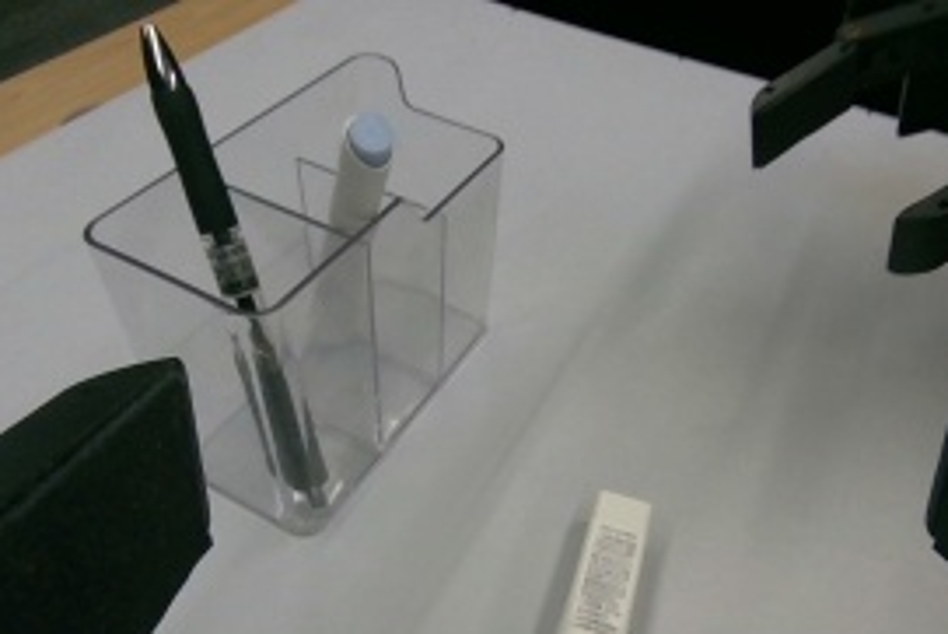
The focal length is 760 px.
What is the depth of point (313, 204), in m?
0.267
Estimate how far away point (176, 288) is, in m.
0.186
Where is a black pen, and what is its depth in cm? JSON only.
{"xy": [180, 113], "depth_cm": 20.3}
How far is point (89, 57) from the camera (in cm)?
48.9
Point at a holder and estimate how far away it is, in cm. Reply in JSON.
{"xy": [327, 366], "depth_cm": 21.6}
